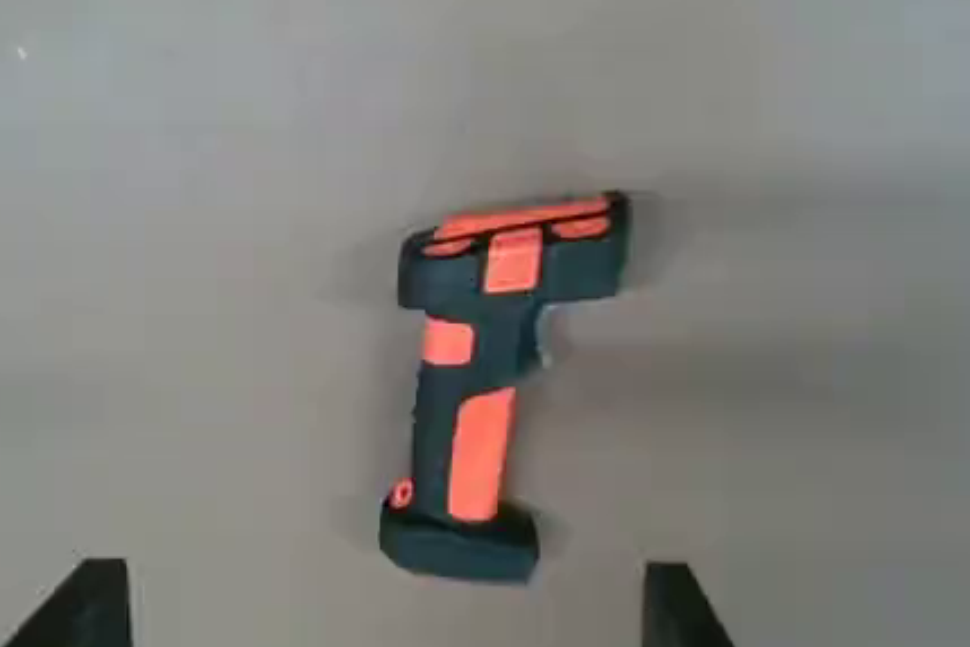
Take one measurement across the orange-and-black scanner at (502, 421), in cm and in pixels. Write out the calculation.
Actual span ≈ 18.4 cm
Edge pixels: (490, 583), (518, 206)
Span in the image = √((518 − 490)² + (583 − 206)²) = 378 px
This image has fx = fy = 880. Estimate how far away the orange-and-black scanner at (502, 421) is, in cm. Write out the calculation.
Distance = focal length × actual span ÷ span in the image = 880 × 18.4 ÷ 378 = 42.8 cm
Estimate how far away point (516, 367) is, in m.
0.39
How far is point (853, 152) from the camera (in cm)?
39.8
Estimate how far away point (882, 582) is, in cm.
43.6
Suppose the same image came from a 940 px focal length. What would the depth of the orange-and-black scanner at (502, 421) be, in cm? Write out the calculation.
Distance = focal length × actual span ÷ span in the image = 940 × 18.4 ÷ 378 = 45.8 cm
